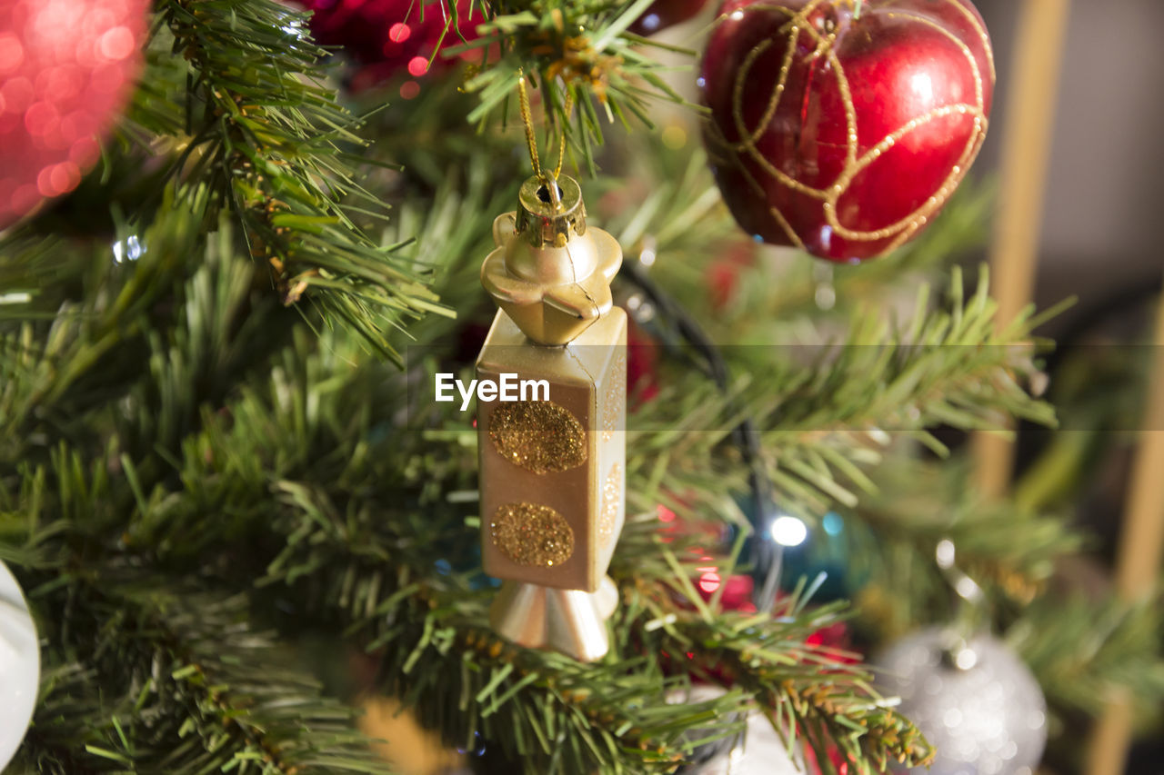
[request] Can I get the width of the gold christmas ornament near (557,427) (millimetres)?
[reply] About 32 mm, judging by the image.
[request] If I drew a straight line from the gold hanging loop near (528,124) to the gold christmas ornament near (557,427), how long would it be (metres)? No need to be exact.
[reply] It comes to 0.07 m.
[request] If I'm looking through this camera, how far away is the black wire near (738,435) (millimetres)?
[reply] The black wire near (738,435) sits about 391 mm away.
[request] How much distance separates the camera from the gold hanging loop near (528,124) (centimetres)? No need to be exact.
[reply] 28 cm or so.
